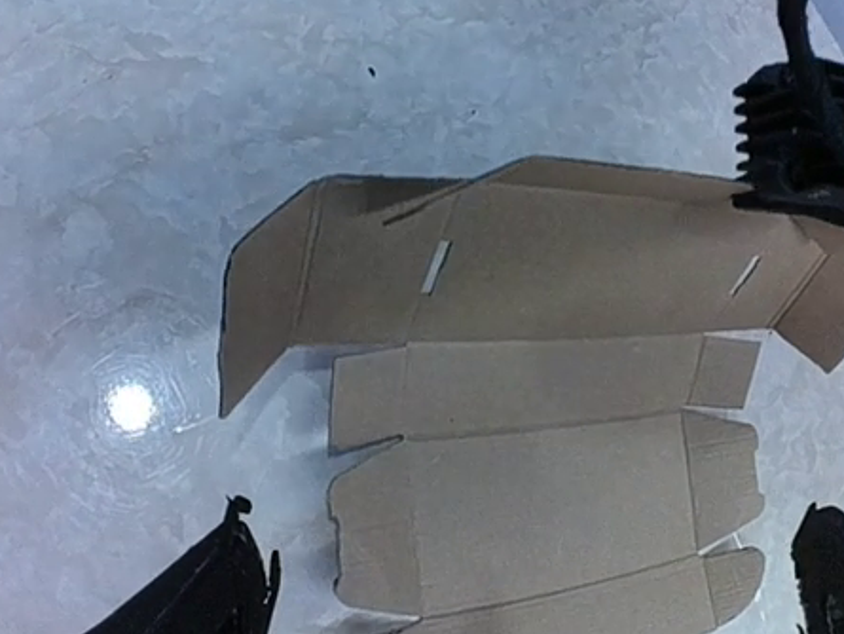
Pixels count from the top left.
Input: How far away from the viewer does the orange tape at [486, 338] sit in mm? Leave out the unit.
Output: no orange tape in this image
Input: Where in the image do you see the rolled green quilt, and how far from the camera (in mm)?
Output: not in the image
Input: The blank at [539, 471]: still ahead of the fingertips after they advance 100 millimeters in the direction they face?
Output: yep
